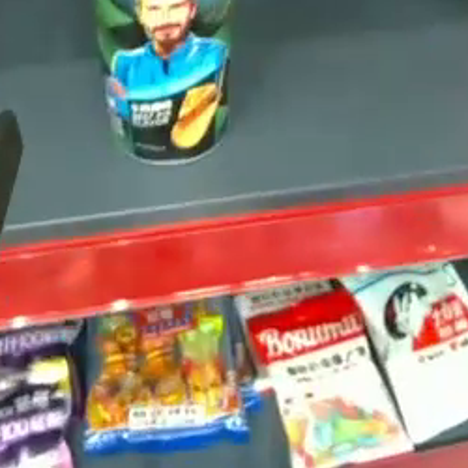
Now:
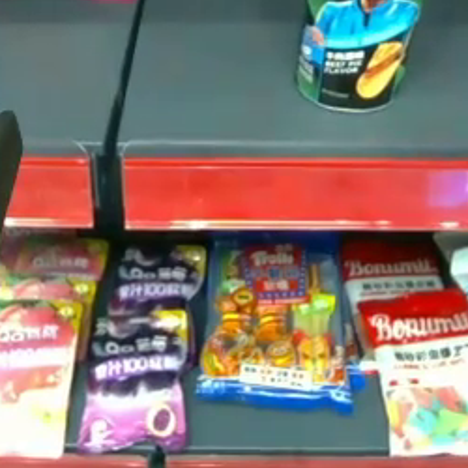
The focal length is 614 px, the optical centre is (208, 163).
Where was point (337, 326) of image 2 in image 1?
[227, 348]
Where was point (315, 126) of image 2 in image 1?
[135, 188]
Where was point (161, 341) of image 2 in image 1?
[43, 397]
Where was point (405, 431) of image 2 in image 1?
[305, 448]
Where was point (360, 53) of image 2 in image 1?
[167, 102]
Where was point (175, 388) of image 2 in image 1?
[61, 448]
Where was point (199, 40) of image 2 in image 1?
[2, 91]
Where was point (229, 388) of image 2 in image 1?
[119, 438]
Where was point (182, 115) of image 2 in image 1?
out of view
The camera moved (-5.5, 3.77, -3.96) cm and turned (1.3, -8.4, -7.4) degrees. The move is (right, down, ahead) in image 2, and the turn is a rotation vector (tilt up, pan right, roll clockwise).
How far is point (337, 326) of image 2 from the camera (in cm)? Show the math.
Match in image 1: (227, 348)
Lens distortion: small
Corrected for the turn = (227, 348) rotated by (-1.3, 8.4, 7.4) degrees = (293, 373)
Parallax in y = 373 - 326 = 47 px
Pixels from centre = 373 - 163 = 210 px
Depth = (focal length * move down - pixels from centre * move ahead) / parallax = (614 * 3.77 - 210 * (-3.96)) / 47 = (2314.78 - (-831.6)) / 47 = 3146.38 / 47 = 66.9 cm
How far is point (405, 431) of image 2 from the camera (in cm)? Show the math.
Match in image 1: (305, 448)
Lens distortion: small
Corrected for the turn = (305, 448) rotated by (-1.3, 8.4, 7.4) degrees = (361, 491)
Parallax in y = 491 - 431 = 60 px
Pixels from centre = 491 - 163 = 328 px
Depth = (focal length * move down - pixels from centre * move ahead) / parallax = (614 * 3.77 - 328 * (-3.96)) / 60 = (2314.78 - (-1298.88)) / 60 = 3613.66 / 60 = 60.2 cm
